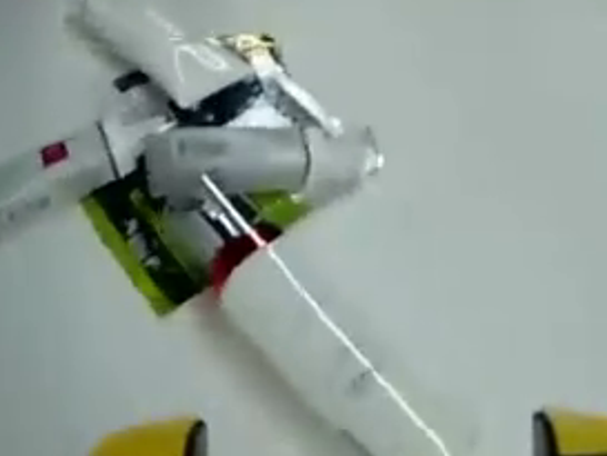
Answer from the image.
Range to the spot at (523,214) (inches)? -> around 10.7 in
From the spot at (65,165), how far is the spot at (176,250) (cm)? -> around 7.4 cm
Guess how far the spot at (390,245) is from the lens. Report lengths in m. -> around 0.248 m
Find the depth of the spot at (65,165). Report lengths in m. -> around 0.218 m
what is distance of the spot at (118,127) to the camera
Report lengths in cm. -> around 23.5 cm
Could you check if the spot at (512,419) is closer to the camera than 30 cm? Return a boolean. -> true
